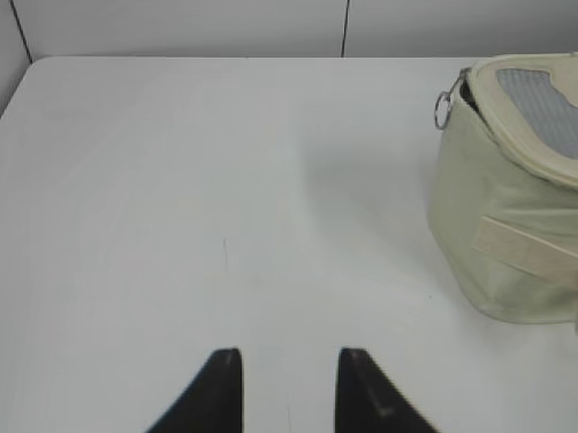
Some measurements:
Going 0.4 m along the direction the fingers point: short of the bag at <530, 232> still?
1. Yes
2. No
2
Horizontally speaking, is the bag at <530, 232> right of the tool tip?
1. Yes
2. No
1
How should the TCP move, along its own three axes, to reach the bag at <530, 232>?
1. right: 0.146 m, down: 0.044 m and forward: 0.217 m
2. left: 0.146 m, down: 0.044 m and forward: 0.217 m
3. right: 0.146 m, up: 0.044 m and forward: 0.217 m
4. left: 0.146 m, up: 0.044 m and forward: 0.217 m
1
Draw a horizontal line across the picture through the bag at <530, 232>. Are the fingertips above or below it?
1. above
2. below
2
